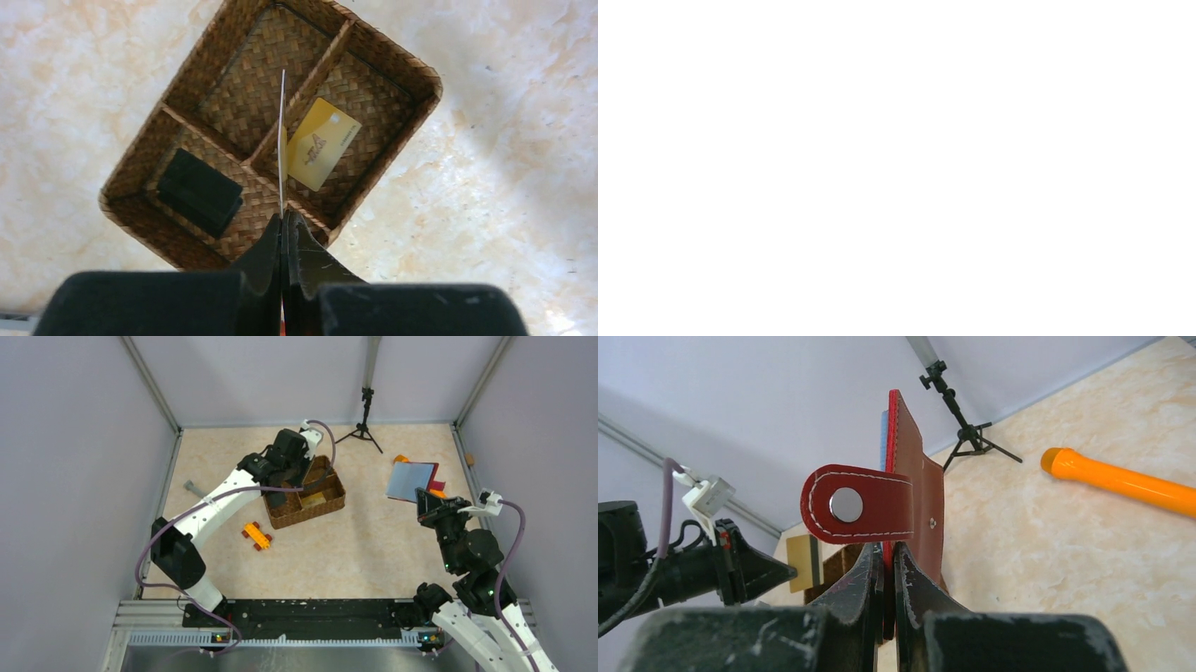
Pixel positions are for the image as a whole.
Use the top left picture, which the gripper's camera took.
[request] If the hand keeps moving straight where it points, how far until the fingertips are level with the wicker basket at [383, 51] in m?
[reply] 0.182 metres
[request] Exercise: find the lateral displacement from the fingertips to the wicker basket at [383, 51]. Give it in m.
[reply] 0.083 metres to the right
